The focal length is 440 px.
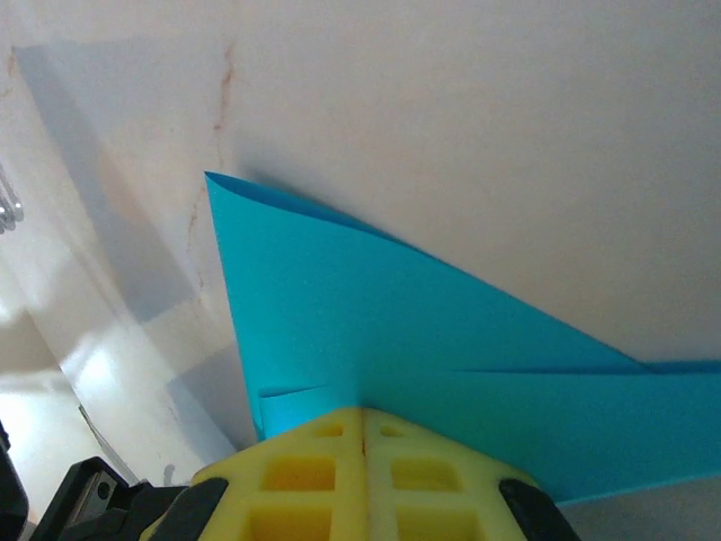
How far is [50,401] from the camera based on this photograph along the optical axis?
0.641 meters

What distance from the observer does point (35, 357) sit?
0.619 m

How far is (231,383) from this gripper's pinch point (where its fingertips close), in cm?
6.7

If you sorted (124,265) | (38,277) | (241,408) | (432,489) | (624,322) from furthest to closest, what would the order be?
(38,277)
(124,265)
(241,408)
(432,489)
(624,322)

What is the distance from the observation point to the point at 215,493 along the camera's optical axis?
0.060 metres

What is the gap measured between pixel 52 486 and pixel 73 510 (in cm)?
66.8

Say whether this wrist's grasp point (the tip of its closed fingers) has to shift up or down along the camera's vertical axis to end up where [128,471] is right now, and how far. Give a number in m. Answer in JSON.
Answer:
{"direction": "down", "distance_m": 0.238}

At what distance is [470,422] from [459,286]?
0.025 m

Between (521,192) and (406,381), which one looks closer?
(521,192)

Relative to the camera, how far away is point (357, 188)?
0.220ft

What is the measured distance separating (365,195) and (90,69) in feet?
0.309

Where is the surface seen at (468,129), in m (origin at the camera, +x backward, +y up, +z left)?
(-0.051, 0.016, -0.013)

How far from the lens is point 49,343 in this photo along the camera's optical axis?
0.599m

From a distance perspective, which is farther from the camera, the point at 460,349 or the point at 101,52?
the point at 101,52

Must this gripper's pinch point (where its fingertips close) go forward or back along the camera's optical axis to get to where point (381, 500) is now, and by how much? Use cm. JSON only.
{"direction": "back", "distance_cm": 3.5}

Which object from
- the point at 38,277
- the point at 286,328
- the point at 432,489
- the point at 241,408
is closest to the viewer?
the point at 432,489

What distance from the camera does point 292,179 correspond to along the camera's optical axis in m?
0.077

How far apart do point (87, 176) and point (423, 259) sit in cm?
14.2

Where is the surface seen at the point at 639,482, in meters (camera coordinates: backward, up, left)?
(-0.055, -0.027, -0.036)

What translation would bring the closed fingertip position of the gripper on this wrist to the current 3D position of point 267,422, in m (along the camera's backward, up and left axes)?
(-0.023, -0.007, 0.025)

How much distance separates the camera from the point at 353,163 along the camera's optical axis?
6.5 centimetres

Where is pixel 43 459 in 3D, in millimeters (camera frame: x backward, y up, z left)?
(-648, -279, 466)

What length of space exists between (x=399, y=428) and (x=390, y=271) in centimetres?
3.1

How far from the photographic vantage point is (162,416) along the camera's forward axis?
0.254 m

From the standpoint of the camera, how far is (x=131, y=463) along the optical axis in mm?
538

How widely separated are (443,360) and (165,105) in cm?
7.9

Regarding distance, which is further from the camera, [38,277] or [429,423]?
[38,277]
